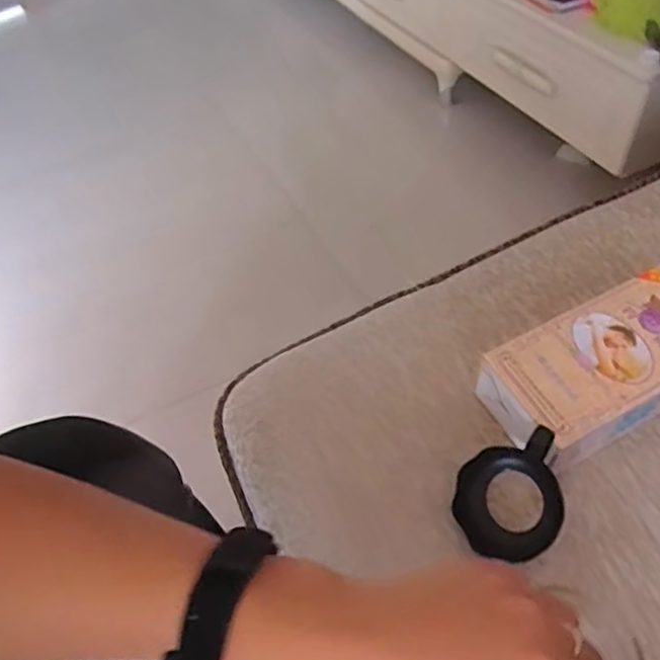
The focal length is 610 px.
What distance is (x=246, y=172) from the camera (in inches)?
69.62

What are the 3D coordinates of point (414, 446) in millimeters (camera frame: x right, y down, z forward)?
(69, 93, 494)

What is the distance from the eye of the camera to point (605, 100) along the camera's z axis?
103.9 cm

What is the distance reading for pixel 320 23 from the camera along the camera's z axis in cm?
151.6

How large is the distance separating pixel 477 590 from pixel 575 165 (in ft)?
4.161

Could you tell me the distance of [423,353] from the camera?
1.824 ft

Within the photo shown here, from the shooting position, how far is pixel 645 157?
3.400ft

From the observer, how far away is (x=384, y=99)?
1.580m

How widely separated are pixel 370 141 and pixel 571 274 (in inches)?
46.53

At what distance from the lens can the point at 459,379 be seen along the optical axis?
541 millimetres

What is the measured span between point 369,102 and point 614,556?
142.7cm

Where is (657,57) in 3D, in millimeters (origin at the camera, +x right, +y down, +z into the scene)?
(514, -428, 903)

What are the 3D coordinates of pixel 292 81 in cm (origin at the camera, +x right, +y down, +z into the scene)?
(-10.2, -67.7, 161.3)

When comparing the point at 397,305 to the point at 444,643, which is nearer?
the point at 444,643

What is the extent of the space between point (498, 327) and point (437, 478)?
0.166 meters

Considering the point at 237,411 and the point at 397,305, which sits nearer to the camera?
the point at 237,411

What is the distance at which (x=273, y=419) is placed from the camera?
53.0 cm

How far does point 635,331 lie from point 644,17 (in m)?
0.768

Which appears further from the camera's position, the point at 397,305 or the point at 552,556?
the point at 397,305

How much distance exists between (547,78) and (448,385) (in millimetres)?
835

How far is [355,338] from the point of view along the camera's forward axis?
1.880 ft

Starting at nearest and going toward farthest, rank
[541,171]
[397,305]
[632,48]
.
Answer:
[397,305]
[632,48]
[541,171]

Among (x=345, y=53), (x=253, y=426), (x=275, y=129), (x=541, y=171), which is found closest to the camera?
(x=253, y=426)
